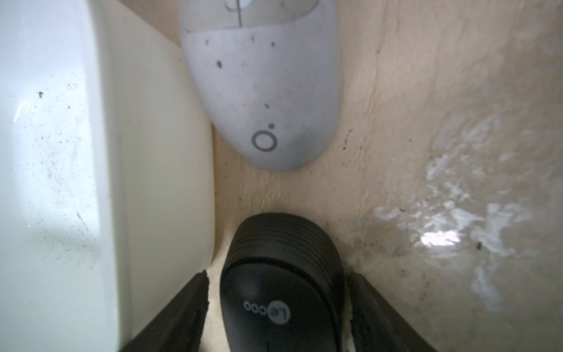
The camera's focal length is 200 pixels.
**Question:** From the camera's point of view, is the spot at 422,130 more than 4.4 cm away? Format: JSON
**Answer:** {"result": true}

**Question:** how far away is the black mouse at 281,308 from the camera in this shot
Give it in cm. Format: JSON
**Answer:** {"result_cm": 8.5}

**Question:** i need the depth for the grey mouse at 262,91
Give it in cm. Format: JSON
**Answer:** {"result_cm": 7.3}

**Question:** For this image, determine the depth of the spot at 245,149. Give it in cm. Format: JSON
**Answer:** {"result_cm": 9.2}

**Question:** Find the distance between the spot at 381,114 and the camera. Give it in cm. Format: JSON
**Answer:** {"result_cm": 9.0}

**Question:** Say the depth of the spot at 487,172. Give it in cm. Format: JSON
**Answer:** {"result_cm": 7.9}

**Question:** Report the depth value at the spot at 191,289. Give it in cm. Format: JSON
**Answer:** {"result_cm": 8.2}

